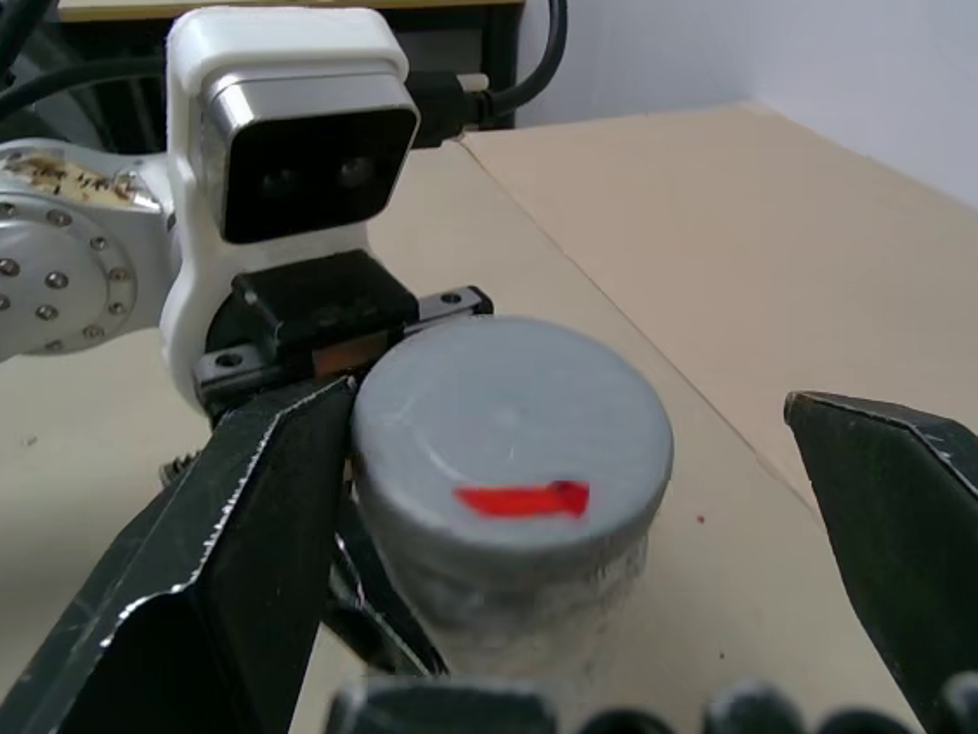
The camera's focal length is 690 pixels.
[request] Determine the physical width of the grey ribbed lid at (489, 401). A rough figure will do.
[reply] 4 cm
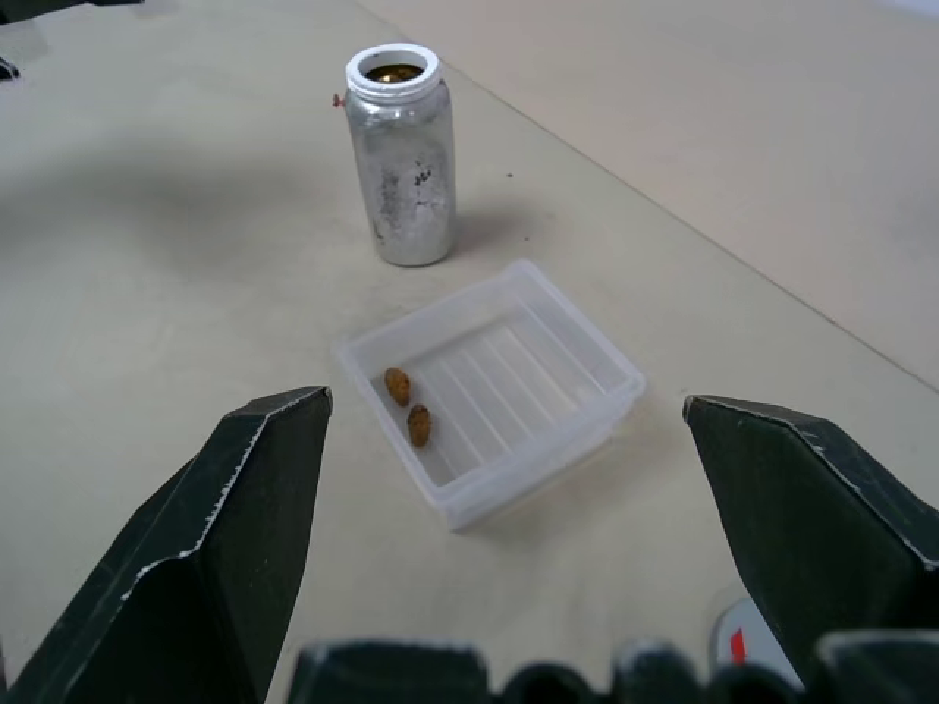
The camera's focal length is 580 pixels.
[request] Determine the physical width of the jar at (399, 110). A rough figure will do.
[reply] 5 cm
